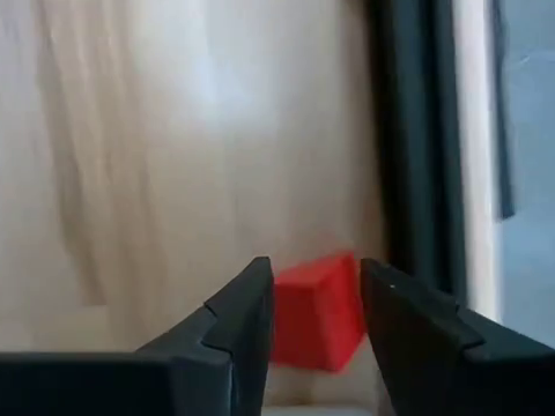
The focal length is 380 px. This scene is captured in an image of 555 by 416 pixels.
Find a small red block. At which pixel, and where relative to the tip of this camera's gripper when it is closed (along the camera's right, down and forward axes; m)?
[313,318], offset (-0.001, 0.016, 0.010)

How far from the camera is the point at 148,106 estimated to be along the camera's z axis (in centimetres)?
11.7

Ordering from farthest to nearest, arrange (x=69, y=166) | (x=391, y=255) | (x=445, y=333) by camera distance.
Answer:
1. (x=391, y=255)
2. (x=69, y=166)
3. (x=445, y=333)

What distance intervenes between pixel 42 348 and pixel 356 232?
11.1 cm

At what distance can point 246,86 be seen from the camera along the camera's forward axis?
12.1cm

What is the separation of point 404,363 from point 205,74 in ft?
0.324

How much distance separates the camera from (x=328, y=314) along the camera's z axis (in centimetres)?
11.9

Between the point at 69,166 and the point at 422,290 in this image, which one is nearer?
the point at 422,290

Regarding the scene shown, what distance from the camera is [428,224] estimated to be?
0.125 meters

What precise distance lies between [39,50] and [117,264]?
0.067 m

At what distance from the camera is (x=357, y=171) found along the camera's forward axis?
0.438 feet

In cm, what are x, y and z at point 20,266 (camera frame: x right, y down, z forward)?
(-7.9, 1.8, 11.5)

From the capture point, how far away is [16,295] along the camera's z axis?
0.380ft

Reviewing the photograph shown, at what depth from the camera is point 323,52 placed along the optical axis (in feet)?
0.408

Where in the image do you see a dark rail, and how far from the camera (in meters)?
[417, 150], 0.122 meters

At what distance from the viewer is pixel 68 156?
0.114 metres

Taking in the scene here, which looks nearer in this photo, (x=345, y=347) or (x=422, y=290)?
(x=422, y=290)

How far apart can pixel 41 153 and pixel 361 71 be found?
0.344ft

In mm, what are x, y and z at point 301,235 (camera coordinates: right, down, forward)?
(9, 10, 134)
